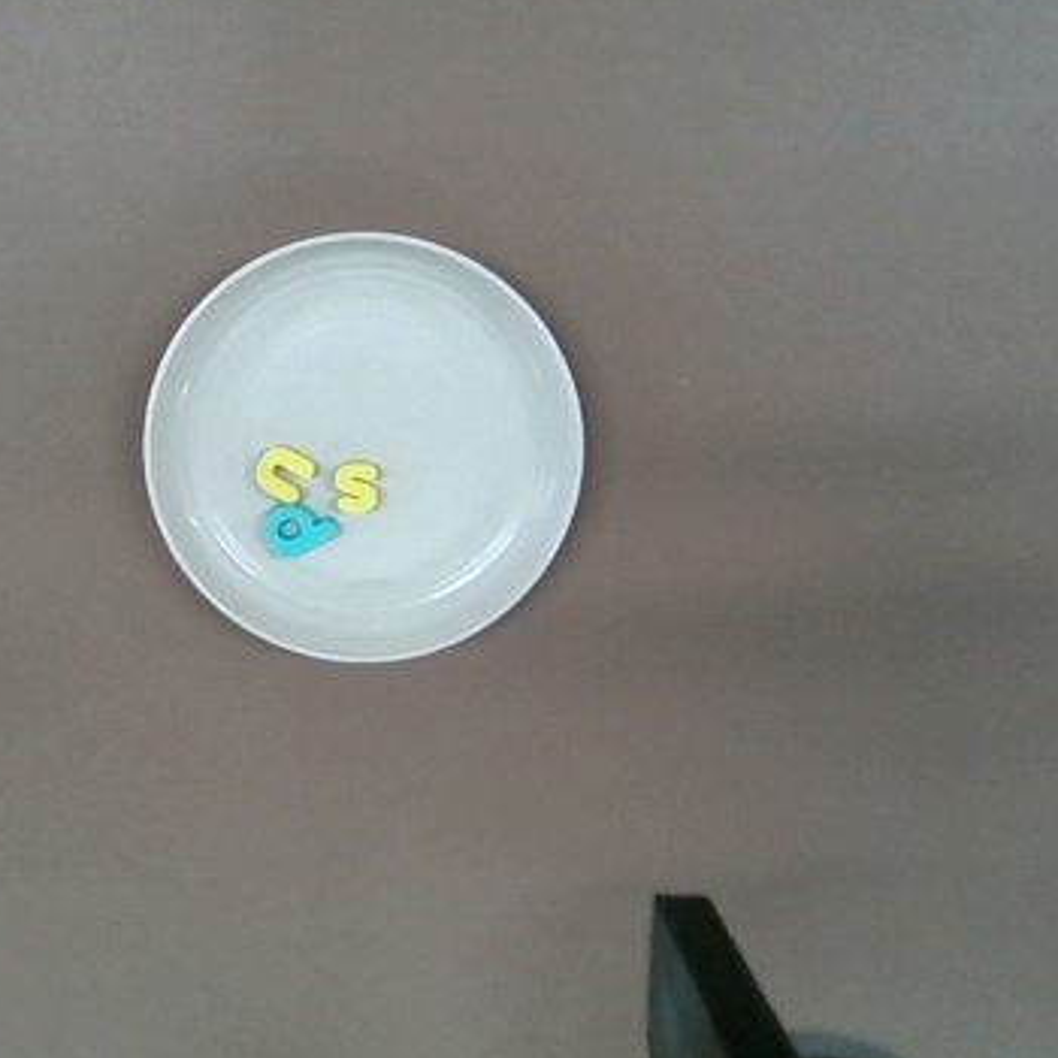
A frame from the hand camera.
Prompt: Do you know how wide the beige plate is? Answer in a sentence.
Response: I'd estimate 199 mm.

